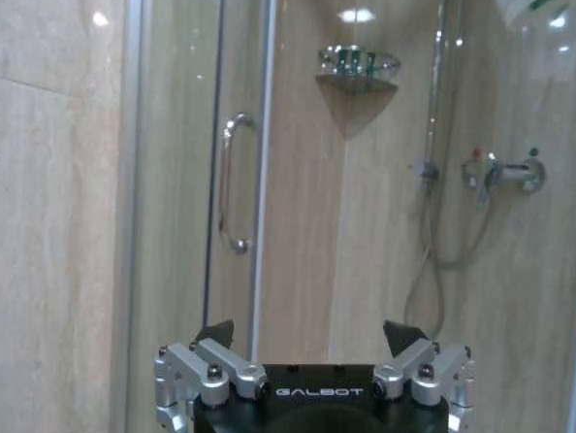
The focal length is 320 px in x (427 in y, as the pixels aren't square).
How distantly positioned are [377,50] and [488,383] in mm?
899

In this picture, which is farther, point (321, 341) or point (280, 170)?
point (321, 341)

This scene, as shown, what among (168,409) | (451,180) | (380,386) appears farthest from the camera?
(451,180)

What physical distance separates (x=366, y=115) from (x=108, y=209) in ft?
3.059

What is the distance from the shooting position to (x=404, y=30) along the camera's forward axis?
1.139 meters

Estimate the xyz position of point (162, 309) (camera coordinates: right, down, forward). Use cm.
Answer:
(-33.3, 18.4, 83.8)

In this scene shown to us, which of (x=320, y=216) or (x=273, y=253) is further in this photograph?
(x=320, y=216)

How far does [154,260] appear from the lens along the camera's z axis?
80.5 cm

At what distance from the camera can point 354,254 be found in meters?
1.263

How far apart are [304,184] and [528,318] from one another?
0.748 meters

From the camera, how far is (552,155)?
2.739ft

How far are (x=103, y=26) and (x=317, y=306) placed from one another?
3.190ft

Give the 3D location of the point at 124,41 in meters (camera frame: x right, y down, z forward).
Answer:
(-0.375, -0.301, 0.735)

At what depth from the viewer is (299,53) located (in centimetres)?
111.0

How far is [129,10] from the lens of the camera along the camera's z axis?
73.0 centimetres

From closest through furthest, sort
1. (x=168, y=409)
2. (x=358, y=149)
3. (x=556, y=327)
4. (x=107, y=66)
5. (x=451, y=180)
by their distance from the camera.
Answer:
1. (x=168, y=409)
2. (x=107, y=66)
3. (x=556, y=327)
4. (x=451, y=180)
5. (x=358, y=149)

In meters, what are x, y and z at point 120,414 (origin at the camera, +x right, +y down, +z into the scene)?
(-0.406, 0.359, 0.762)

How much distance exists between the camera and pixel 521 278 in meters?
0.872

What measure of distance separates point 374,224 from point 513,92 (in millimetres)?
526

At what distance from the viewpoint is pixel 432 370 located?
0.140 m

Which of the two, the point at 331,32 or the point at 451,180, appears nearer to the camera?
the point at 451,180

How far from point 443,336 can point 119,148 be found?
1.009 meters

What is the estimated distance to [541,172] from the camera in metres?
0.847
